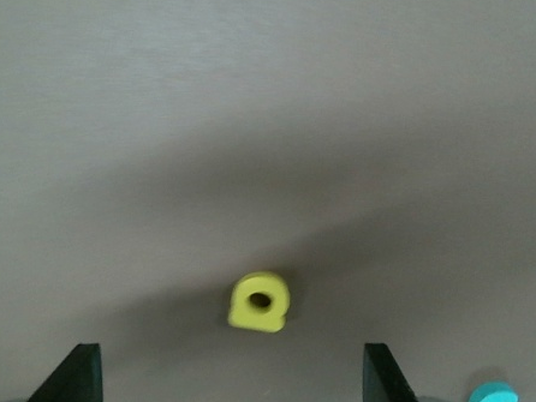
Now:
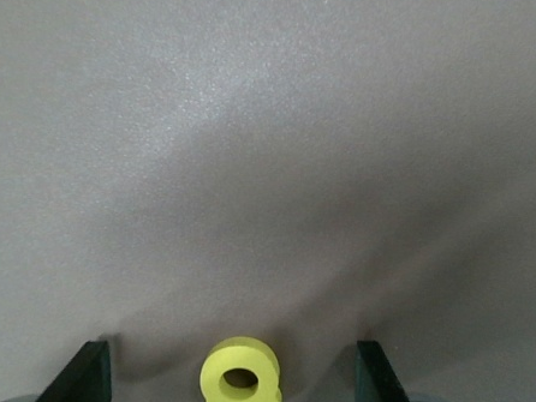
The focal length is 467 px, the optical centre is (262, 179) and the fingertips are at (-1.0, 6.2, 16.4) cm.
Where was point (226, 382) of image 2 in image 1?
[250, 300]
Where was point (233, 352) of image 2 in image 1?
[261, 281]
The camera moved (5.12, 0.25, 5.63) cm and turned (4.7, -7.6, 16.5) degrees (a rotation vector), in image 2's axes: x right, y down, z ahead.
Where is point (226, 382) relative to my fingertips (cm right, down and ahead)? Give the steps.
Match in image 1: (250, 300)
Lens distortion: small
Corrected for the turn = (250, 300) rotated by (-4.7, 7.6, -16.5) degrees = (354, 332)
Disparity in x = 354 - 226 = 128 px
Pixels from centre = 354 - 262 = 92 px
Depth = (focal length * move right - pixels from centre * move ahead) / disparity = (467 * 5.12 - 92 * 5.63) / 128 = (2391.04 - 517.96) / 128 = 1873.08 / 128 = 14.6 cm
Right of the camera = (x - centre x) * depth / focal length = (226 - 262) * 14.6 / 467 = -1.1 cm
Down from the camera = (y - centre y) * depth / focal length = (382 - 179) * 14.6 / 467 = 6.3 cm
From the fingertips = (right, down, depth) - fingertips = (-1.1, 6.3, 14.6) - (-1.0, 6.2, 16.4) = (-0.1, 0.1, -1.8) cm
Between the fingers? yes
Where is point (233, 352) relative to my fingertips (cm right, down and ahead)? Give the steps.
Match in image 1: (261, 281)
Lens distortion: small
Corrected for the turn = (261, 281) rotated by (-4.7, 7.6, -16.5) degrees = (359, 310)
Disparity in x = 359 - 233 = 126 px
Pixels from centre = 359 - 262 = 97 px
Depth = (focal length * move right - pixels from centre * move ahead) / disparity = (467 * 5.12 - 97 * 5.63) / 126 = (2391.04 - 546.11) / 126 = 1844.93 / 126 = 14.6 cm
Right of the camera = (x - centre x) * depth / focal length = (233 - 262) * 14.6 / 467 = -0.9 cm
Down from the camera = (y - centre y) * depth / focal length = (352 - 179) * 14.6 / 467 = 5.4 cm
From the fingertips = (right, down, depth) - fingertips = (-0.9, 5.4, 14.6) - (-1.0, 6.2, 16.4) = (0.1, -0.8, -1.8) cm
Between the fingers? yes
